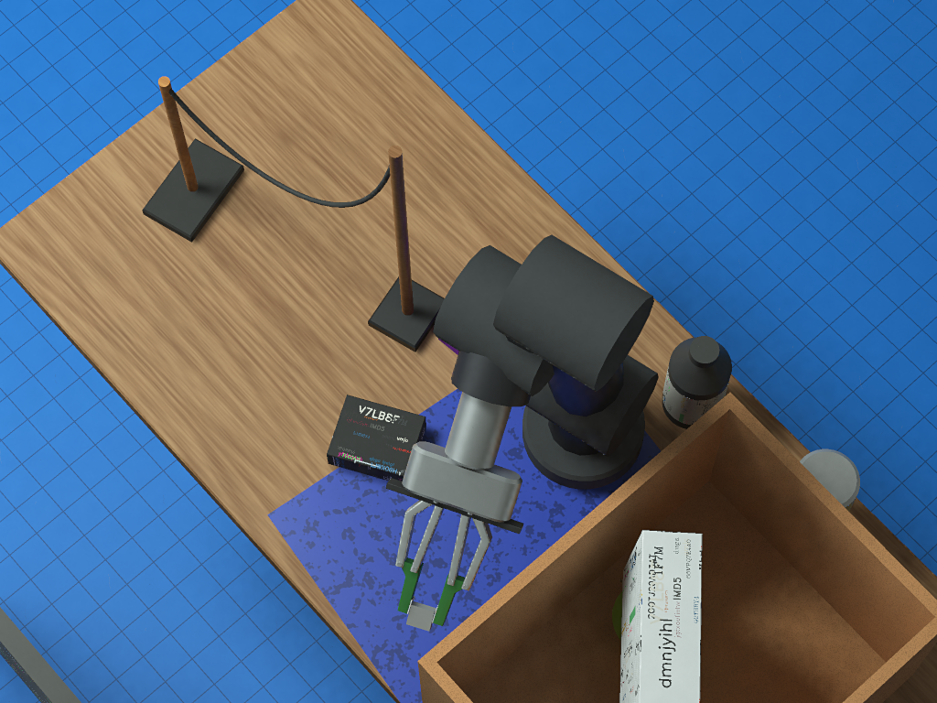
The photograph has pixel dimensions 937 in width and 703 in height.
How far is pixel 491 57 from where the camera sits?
3.528 m

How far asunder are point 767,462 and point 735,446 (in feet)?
0.174

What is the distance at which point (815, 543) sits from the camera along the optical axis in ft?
7.356

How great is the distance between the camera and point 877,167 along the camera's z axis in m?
3.454

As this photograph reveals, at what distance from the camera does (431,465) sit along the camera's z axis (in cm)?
210.8

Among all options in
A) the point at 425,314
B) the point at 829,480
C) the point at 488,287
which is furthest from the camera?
the point at 425,314

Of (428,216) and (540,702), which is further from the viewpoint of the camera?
(428,216)

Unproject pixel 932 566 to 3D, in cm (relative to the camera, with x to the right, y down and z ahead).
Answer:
(65.9, 30.5, 322.0)

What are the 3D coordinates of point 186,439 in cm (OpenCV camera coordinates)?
(-30.0, 9.4, 241.0)

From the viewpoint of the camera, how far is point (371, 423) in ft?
7.814

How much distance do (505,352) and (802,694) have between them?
532 millimetres

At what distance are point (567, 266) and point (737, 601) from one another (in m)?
0.528

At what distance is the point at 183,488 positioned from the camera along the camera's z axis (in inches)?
128.74

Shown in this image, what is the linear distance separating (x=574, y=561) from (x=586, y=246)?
43.3cm

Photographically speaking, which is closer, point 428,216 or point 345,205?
point 345,205

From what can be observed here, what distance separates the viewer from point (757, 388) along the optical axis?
3.321 metres

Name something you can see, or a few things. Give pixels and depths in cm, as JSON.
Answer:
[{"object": "block", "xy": [421, 616], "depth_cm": 215.7}, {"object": "bottle", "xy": [695, 380], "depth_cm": 230.5}]

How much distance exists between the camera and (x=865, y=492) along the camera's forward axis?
10.700 ft
